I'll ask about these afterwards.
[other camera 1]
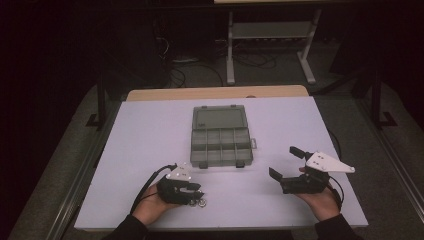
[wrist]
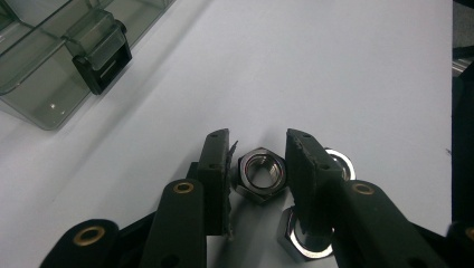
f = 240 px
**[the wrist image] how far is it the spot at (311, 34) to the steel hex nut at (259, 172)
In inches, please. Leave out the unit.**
4.3

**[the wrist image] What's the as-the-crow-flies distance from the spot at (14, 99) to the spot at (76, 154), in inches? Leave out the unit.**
1.3

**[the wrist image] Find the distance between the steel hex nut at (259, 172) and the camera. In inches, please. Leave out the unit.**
4.0

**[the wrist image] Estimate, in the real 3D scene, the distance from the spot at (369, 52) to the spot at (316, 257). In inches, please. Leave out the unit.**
5.4

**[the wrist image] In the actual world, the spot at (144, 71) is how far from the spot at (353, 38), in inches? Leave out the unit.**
5.4

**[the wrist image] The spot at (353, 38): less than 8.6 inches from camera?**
yes

